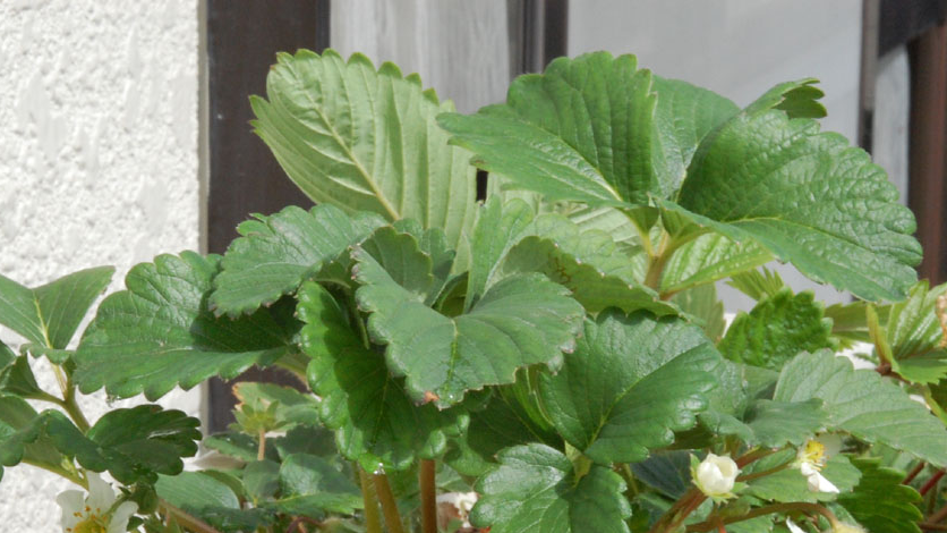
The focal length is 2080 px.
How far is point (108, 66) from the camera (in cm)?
104.1
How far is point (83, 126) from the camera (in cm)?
103.0
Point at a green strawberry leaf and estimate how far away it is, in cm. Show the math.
Position in the image: (803, 202)
Endpoints: (701, 146), (916, 263)
Size in pixels = √((916 - 701)² + (263 - 146)²) = 245 px
True size ≈ 7.0 cm
Distance = focal length × true size / size in pixels = 2080 × 7.0 / 245 = 59.4 cm
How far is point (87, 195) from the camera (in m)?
1.04
